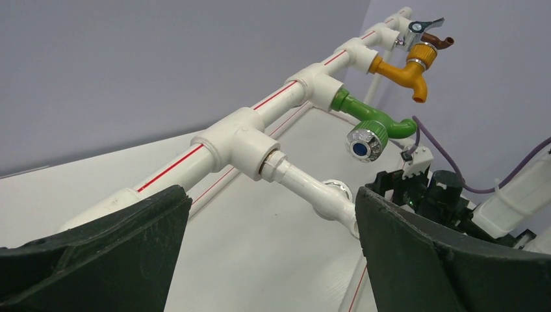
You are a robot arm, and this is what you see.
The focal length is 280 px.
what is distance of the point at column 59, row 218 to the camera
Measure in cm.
57.4 cm
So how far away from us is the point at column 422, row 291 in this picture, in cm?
7.7 cm
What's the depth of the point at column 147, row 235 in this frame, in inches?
4.1 in
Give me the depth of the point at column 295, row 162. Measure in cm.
80.7 cm
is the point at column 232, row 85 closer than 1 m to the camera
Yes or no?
Yes
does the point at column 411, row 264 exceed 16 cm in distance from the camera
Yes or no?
No
